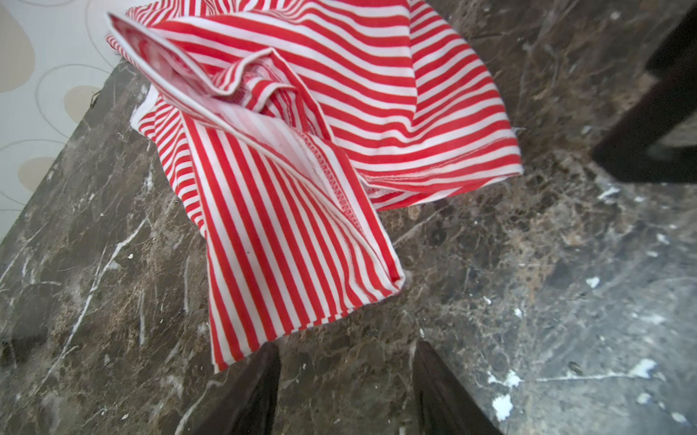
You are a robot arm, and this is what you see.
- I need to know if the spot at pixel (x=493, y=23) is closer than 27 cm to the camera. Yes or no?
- yes
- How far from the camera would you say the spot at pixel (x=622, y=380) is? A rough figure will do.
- 10 cm
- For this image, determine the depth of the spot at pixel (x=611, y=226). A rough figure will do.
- 11 cm
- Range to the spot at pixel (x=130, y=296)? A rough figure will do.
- 22 cm
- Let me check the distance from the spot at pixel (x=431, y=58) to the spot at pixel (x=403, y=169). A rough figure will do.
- 7 cm
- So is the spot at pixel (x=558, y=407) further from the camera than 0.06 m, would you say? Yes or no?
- yes
